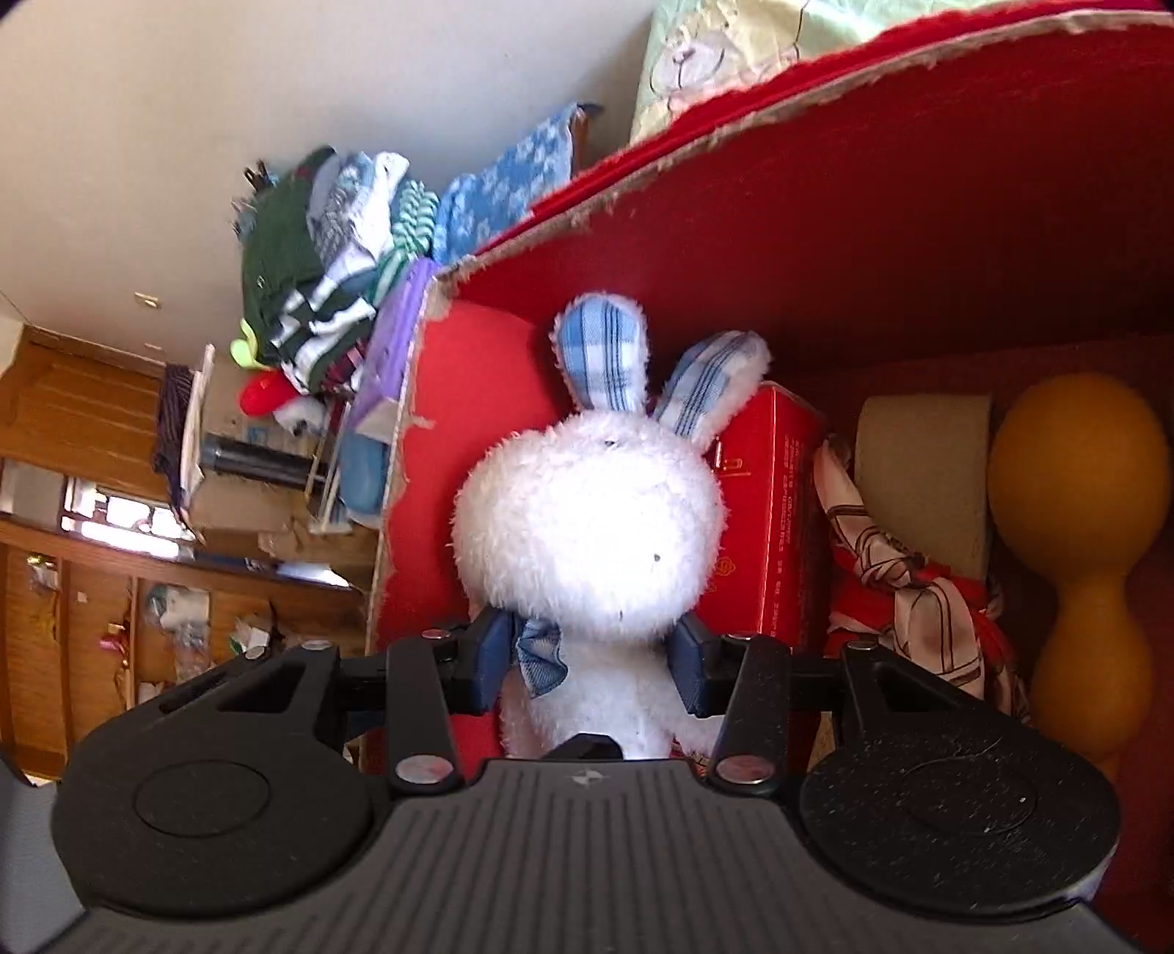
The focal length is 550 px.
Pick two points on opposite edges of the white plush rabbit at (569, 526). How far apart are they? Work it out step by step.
Physical span: about 6.5 cm
Edges: (455, 511), (716, 546)
Span in the image = sqrt((716 - 455)^2 + (546 - 511)^2) = 263 px
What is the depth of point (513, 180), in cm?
47.9
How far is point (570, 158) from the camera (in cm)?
41.3
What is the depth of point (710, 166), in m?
0.10
